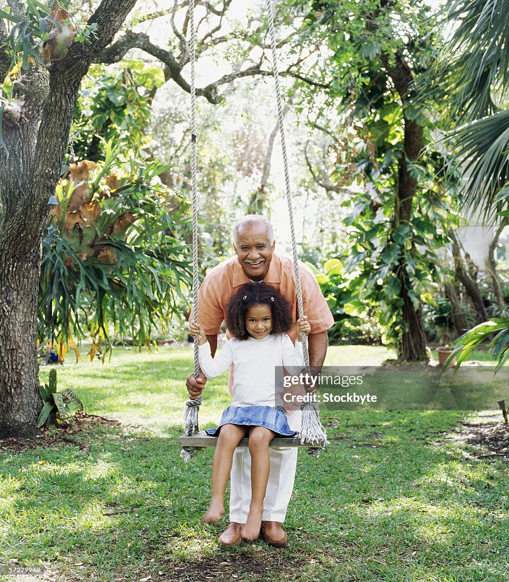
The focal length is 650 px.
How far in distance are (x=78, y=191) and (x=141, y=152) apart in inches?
70.4

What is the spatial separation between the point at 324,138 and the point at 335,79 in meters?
10.2

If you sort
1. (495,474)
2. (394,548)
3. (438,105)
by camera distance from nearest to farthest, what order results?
(394,548) < (495,474) < (438,105)

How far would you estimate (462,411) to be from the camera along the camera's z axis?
646 cm

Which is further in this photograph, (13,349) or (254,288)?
(13,349)

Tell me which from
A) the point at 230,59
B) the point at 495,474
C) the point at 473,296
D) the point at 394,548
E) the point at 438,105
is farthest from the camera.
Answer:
the point at 473,296

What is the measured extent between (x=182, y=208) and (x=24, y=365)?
198 centimetres

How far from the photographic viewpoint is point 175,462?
14.9 ft

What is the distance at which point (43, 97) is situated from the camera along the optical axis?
15.1 ft

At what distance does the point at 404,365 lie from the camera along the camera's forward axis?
28.5 feet

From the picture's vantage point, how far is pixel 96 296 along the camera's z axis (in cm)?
531

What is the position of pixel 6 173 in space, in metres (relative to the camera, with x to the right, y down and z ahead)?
(-1.74, -0.82, 4.55)

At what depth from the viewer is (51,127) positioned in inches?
171

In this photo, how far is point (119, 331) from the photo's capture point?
17.6 ft

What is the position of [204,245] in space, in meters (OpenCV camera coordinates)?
(-0.52, -0.47, 6.68)

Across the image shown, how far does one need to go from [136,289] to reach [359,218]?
416 cm

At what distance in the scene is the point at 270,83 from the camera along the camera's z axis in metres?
10.2

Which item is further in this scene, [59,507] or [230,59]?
[230,59]

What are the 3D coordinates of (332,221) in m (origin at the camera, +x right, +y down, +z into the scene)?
(2.67, -2.38, 22.17)

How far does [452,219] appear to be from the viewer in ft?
28.0

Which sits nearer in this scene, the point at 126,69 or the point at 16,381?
the point at 16,381

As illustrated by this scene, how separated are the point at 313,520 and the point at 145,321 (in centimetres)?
293

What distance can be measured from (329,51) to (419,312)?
354 cm
